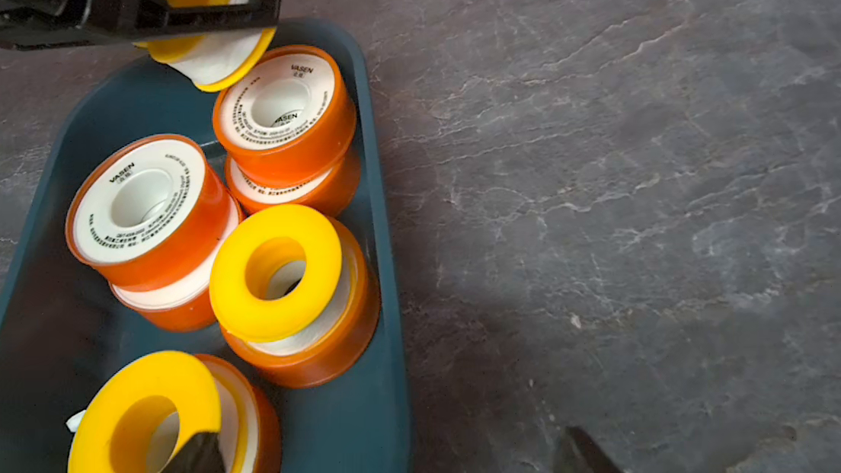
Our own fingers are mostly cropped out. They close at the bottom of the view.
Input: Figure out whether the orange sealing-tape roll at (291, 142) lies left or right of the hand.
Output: Left.
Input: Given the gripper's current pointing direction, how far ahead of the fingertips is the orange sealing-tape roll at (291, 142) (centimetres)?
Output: Approx. 16.0 cm.
